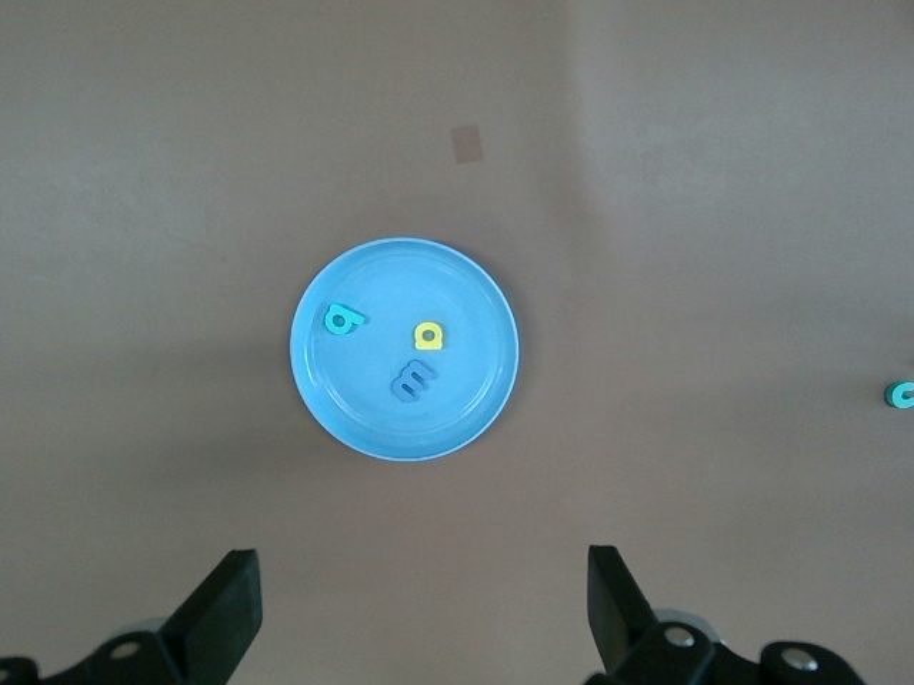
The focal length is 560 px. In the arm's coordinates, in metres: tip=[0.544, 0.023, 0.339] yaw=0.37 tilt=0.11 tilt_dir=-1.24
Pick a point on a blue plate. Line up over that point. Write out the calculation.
Blue plate: at (457, 371)
Going straight down, the gripper lands at: (451, 344)
Error right in the picture ≈ 0.005 m
Error up in the picture ≈ -0.025 m
Picture right, in the arm's axes = (cos(yaw), sin(yaw)) = (cos(0.37), sin(0.37)) = (0.932, 0.362)
Picture up, in the arm's axes = (-sin(yaw), cos(yaw)) = (-0.362, 0.932)
Move = error right × picture right + error up × picture up = 0.005 × (0.932, 0.362) + (-0.025) × (-0.362, 0.932) = (0.014, -0.021) m
Target = tip + move = (0.544, 0.023) + (0.014, -0.021) = (0.558, 0.002) m
Length of the move = √(0.014² + (-0.021)²) = 0.025 m
Already lined up (within 0.02 m)? 0.025 ≥ 0.02, so no
